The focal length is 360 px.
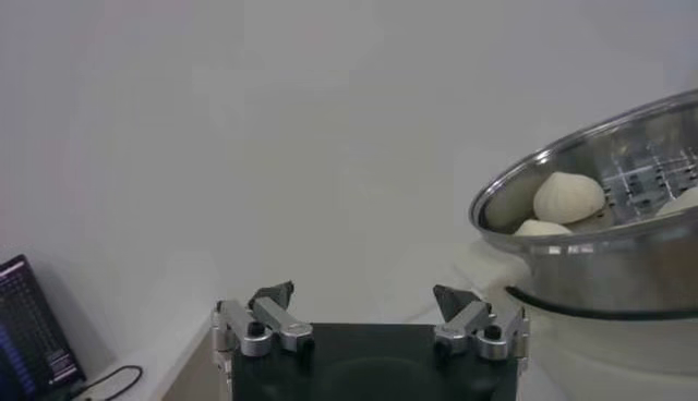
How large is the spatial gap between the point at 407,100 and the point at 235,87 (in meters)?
0.30

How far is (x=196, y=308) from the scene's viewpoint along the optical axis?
0.67 metres

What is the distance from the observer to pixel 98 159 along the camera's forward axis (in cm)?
62.7

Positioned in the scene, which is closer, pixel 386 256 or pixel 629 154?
pixel 629 154

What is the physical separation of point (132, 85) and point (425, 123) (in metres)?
0.51

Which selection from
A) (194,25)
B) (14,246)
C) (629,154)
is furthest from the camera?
(14,246)

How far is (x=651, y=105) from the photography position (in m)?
0.41

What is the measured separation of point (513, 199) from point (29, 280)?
80.4 centimetres

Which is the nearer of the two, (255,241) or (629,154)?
(629,154)

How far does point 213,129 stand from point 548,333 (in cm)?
57.4

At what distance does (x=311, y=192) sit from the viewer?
25.63 inches

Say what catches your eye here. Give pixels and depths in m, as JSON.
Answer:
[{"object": "buns", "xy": [567, 195], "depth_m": 0.420}]

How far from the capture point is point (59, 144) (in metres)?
0.62

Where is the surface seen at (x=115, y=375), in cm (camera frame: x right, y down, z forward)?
(-38.4, 28.2, 57.7)

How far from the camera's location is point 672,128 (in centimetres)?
39.7

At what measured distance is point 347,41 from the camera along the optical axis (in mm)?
612

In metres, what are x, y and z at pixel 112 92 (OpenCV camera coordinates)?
(-0.409, -0.189, 0.610)

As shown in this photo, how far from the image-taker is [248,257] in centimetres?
66.4
